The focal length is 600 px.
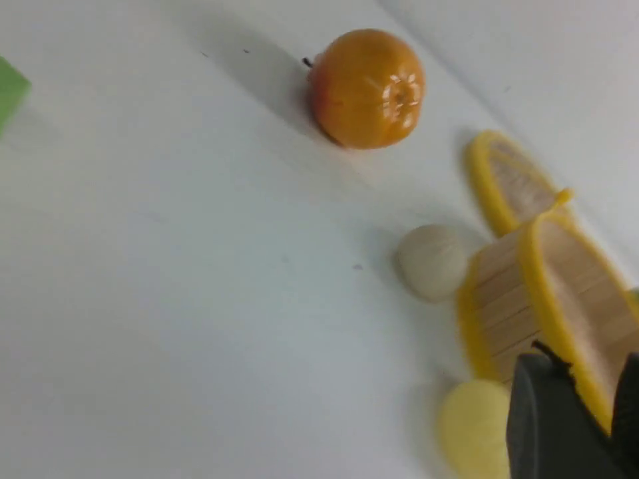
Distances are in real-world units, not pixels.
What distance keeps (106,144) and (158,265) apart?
0.066 metres

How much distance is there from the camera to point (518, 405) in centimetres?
11.0

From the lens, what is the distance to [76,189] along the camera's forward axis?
0.253 metres

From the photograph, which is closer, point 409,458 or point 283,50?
point 409,458

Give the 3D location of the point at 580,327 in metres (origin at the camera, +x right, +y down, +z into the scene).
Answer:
(0.233, 0.079, 0.525)

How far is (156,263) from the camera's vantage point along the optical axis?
0.845ft

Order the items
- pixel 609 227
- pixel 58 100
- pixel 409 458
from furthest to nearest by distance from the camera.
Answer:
pixel 609 227, pixel 409 458, pixel 58 100

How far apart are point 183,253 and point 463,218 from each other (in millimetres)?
325

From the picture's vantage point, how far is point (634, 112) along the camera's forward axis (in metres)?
0.789

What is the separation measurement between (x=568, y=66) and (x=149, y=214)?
0.659 m

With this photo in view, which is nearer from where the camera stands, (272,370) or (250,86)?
(272,370)

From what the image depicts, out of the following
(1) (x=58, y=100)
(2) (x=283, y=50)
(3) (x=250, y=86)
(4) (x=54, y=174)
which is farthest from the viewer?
(2) (x=283, y=50)

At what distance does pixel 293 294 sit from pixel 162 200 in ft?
0.262

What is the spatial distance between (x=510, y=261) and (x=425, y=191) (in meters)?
0.114

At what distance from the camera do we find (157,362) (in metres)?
0.230

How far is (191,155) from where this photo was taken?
1.044 ft

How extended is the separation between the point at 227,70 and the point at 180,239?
0.536 feet

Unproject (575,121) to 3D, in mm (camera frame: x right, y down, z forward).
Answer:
(348, -161, 804)

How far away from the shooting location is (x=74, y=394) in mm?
201

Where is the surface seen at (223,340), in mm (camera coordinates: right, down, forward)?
(-41, 43, 259)

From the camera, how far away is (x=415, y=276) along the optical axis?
15.23 inches

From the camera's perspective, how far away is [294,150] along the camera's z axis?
39.2 centimetres
